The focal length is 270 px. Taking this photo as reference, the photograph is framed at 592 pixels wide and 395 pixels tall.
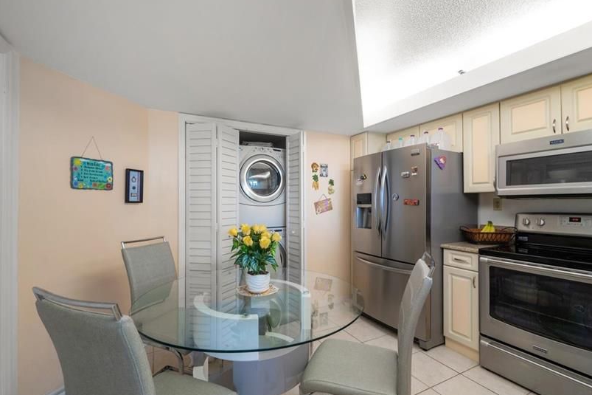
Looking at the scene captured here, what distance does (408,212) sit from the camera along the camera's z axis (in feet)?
8.01

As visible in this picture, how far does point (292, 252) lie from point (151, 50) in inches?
90.1

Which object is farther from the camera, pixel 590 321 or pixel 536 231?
pixel 536 231

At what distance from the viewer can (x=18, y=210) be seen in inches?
57.3

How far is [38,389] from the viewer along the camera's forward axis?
4.96 feet

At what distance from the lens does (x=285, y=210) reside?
131 inches

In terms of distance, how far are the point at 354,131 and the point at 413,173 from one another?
110 cm

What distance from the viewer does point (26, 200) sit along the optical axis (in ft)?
4.93

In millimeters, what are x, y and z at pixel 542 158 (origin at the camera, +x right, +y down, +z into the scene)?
(1802, -277, 1979)

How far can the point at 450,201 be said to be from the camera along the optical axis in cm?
243

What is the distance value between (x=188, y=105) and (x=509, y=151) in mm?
2681

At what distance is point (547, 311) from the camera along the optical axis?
5.65ft

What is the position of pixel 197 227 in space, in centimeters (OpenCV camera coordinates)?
(-94, 29, 252)

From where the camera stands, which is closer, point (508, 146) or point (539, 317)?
point (539, 317)

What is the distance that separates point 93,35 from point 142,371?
1570mm

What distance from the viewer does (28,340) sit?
4.83ft

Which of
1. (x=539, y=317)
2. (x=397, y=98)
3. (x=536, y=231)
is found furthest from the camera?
(x=397, y=98)

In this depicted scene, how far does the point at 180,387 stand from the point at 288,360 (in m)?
0.50

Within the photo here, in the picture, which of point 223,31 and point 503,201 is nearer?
point 223,31

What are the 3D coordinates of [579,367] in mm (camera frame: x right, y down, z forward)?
(1669, 1006, 1543)

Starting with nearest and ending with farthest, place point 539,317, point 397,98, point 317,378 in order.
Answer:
1. point 317,378
2. point 539,317
3. point 397,98

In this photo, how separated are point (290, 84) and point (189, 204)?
144cm

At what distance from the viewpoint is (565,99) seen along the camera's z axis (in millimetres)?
1938
